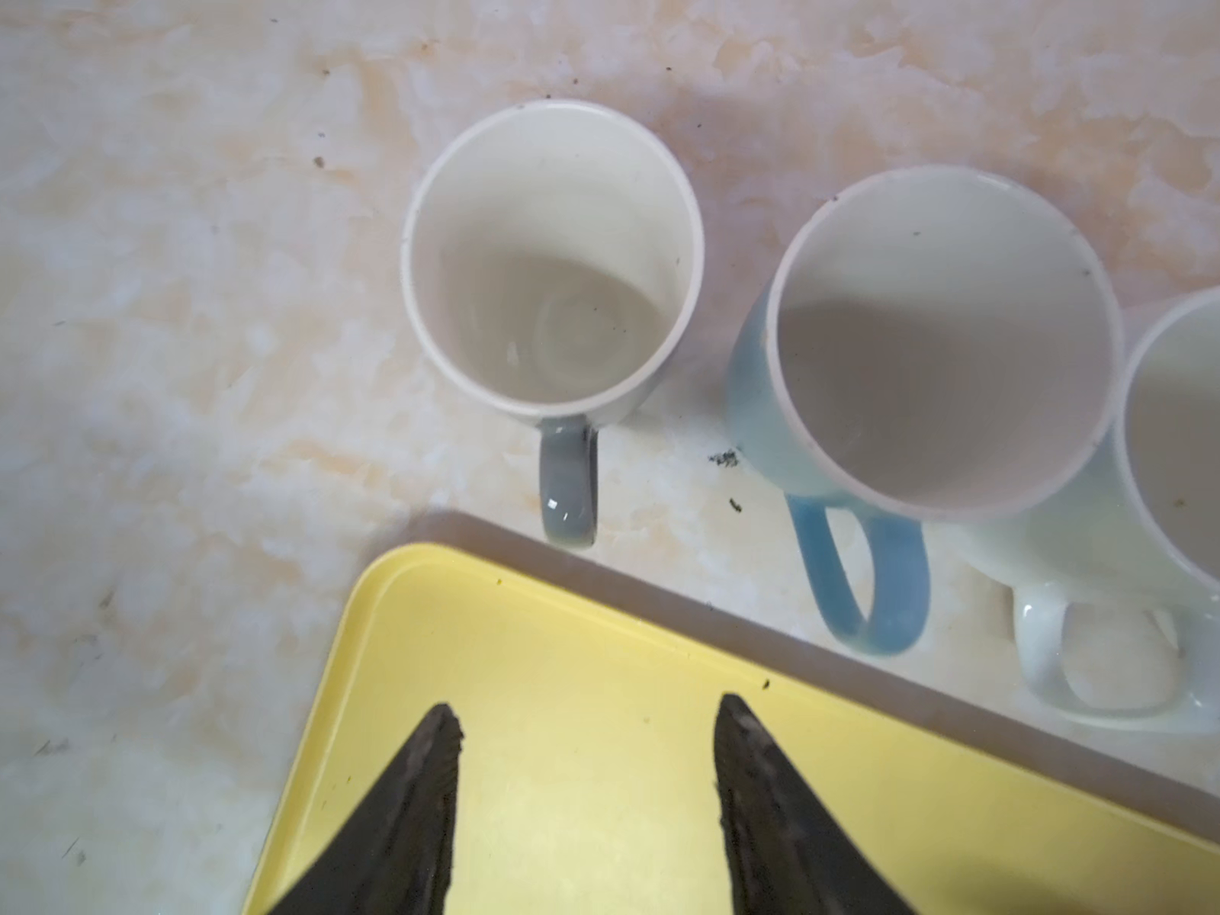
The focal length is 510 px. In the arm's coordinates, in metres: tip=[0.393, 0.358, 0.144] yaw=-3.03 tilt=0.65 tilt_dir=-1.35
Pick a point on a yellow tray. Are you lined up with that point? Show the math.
Yellow tray: at (582, 694)
Going straight down, the gripper lands at: (611, 626)
Error right in the picture ~ -0.012 m
Error up in the picture ~ -0.026 m
Picture right, in the arm's axes = (cos(yaw), sin(yaw)) = (cos(-3.03), sin(-3.03)) = (-0.994, -0.111)
Picture up, in the arm's axes = (-sin(yaw), cos(yaw)) = (0.111, -0.994)
Move = error right * picture right + error up * picture up = -0.012 * (-0.994, -0.111) + (-0.026) * (0.111, -0.994) = (0.009, 0.027) m
Target = tip + move = (0.393, 0.358) + (0.009, 0.027) = (0.402, 0.385) m
Distance to move = sqrt(0.009**2 + 0.027**2) = 0.028 m
Lined up (within 0.02 m)? 0.028 >= 0.02, so no
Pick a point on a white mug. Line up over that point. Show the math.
White mug: at (546, 179)
Going straight down, the gripper lands at: (611, 626)
Error right in the picture ~ -0.018 m
Error up in the picture ~ 0.135 m
Picture right, in the arm's axes = (cos(yaw), sin(yaw)) = (cos(-3.03), sin(-3.03)) = (-0.994, -0.111)
Picture up, in the arm's axes = (-sin(yaw), cos(yaw)) = (0.111, -0.994)
Move = error right * picture right + error up * picture up = -0.018 * (-0.994, -0.111) + 0.135 * (0.111, -0.994) = (0.033, -0.132) m
Target = tip + move = (0.393, 0.358) + (0.033, -0.132) = (0.426, 0.226) m
Distance to move = sqrt(0.033**2 + (-0.132)**2) = 0.136 m
Already lined up (within 0.02 m)? 0.136 >= 0.02, so no
